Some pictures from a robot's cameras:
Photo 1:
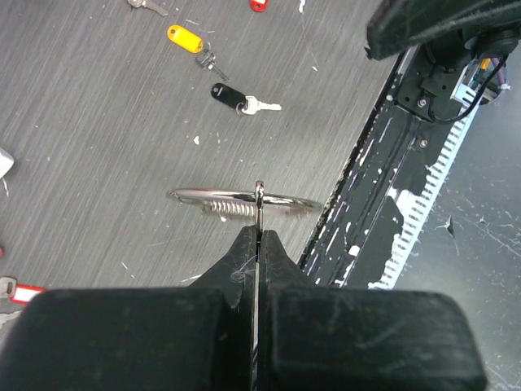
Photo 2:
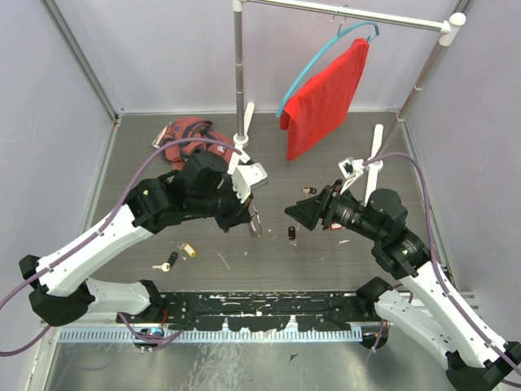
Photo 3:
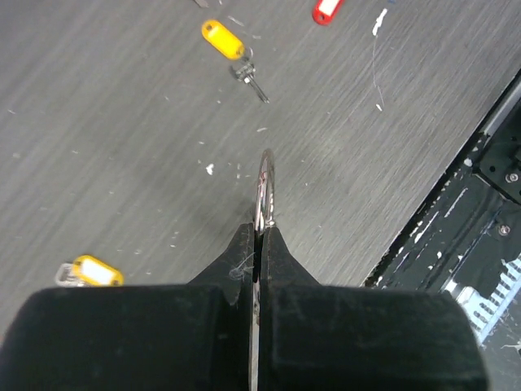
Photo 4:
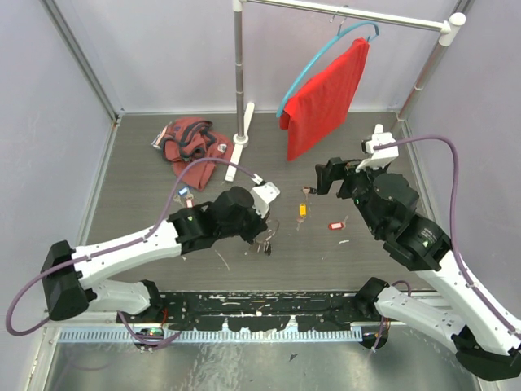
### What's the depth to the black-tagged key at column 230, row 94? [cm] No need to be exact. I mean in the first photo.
41 cm.

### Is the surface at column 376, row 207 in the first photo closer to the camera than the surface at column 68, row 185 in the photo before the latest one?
No.

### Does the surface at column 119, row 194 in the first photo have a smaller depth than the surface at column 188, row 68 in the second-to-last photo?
No.

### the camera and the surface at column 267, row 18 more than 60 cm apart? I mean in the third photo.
No.

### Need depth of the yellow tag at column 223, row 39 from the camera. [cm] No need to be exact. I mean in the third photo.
32 cm.

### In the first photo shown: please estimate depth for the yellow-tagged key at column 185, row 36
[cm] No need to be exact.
41 cm.

